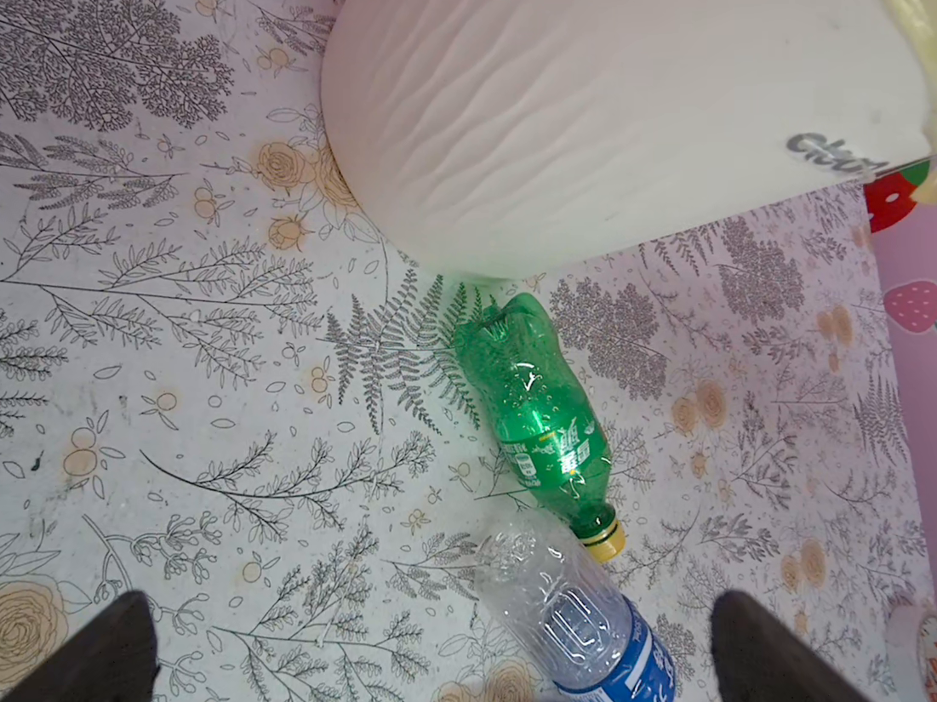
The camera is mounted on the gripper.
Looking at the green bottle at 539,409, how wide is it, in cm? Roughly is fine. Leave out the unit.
6
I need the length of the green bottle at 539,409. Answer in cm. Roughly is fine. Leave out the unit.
16
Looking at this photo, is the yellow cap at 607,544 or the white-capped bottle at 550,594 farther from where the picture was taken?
yellow cap
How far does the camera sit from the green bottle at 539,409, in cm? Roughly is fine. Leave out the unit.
33
